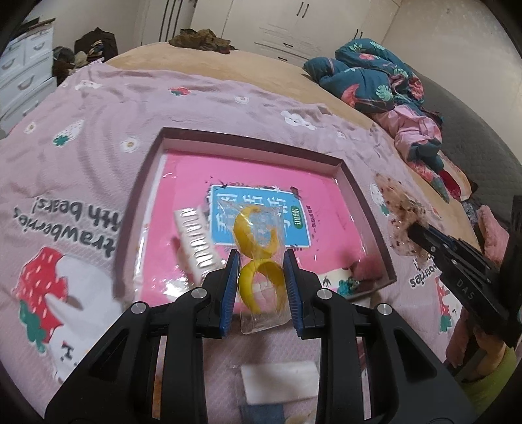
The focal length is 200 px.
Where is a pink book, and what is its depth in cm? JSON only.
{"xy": [261, 183], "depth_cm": 27.9}
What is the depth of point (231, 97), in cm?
41.3
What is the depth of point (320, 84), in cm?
102.4
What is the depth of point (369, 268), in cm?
22.6
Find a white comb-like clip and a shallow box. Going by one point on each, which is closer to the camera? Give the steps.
White comb-like clip: at (196, 241), depth ≈ 15.9 cm
Shallow box: at (363, 204), depth ≈ 28.3 cm
Comparison: 15.9 < 28.3
Closer: white comb-like clip
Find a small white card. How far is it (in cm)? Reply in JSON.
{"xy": [281, 378], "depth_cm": 11.9}
